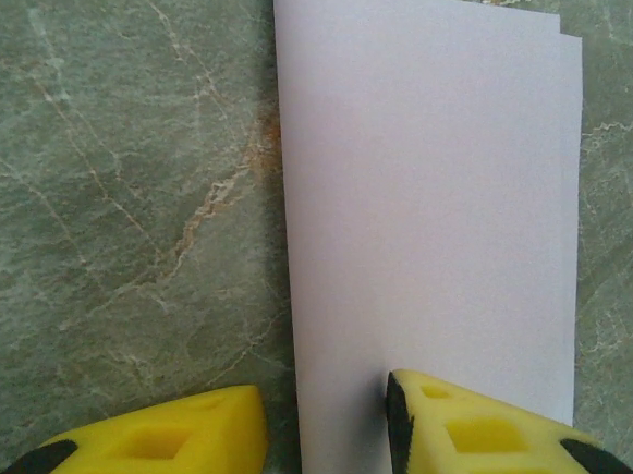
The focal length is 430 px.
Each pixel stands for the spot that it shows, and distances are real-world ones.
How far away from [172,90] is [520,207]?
94mm

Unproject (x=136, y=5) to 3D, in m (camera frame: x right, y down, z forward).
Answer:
(-0.033, -0.042, 0.077)

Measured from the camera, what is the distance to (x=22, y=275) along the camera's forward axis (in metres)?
0.072

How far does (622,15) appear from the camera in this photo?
133 millimetres

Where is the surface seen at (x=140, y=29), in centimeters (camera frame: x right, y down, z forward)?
(-3.2, -3.8, 7.7)

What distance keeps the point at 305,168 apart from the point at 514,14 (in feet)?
0.246

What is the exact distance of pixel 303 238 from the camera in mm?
92

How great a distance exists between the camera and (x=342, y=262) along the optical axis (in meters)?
0.096

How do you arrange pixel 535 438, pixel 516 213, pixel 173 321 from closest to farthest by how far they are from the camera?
pixel 535 438 < pixel 173 321 < pixel 516 213

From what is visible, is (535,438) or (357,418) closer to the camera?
(535,438)

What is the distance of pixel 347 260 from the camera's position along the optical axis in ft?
0.316

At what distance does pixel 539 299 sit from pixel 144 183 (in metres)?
0.110

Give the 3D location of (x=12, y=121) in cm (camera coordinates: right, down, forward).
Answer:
(-5.1, -1.9, 7.0)

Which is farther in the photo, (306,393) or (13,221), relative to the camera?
(306,393)

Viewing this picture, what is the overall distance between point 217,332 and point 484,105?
86 millimetres

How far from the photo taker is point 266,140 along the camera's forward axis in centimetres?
8.9

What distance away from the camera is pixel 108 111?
0.250ft

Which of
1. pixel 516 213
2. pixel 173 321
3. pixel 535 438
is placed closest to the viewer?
pixel 535 438

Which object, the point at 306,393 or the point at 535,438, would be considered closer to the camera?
the point at 535,438

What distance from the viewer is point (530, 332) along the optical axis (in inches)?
4.85

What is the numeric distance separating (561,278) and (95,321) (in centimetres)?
12.4

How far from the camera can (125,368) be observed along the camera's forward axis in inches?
3.15
